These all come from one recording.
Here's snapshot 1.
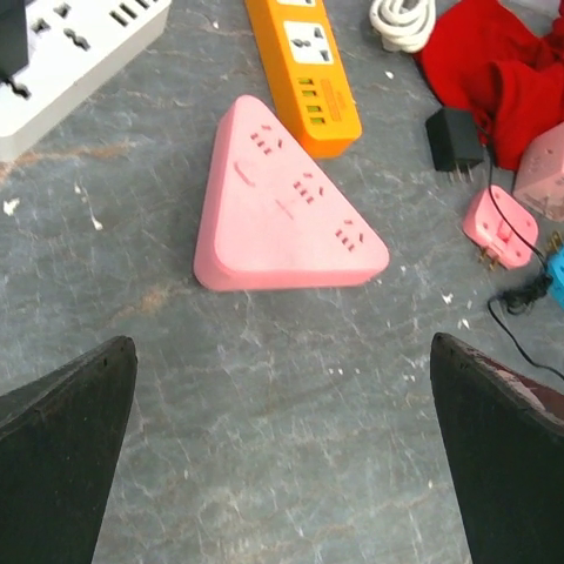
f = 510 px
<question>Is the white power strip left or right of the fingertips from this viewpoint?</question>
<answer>Left.</answer>
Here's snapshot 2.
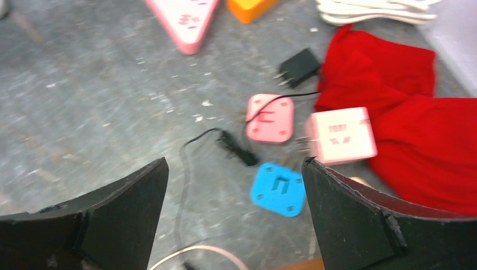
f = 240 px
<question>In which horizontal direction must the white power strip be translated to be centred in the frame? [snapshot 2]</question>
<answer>Left.</answer>
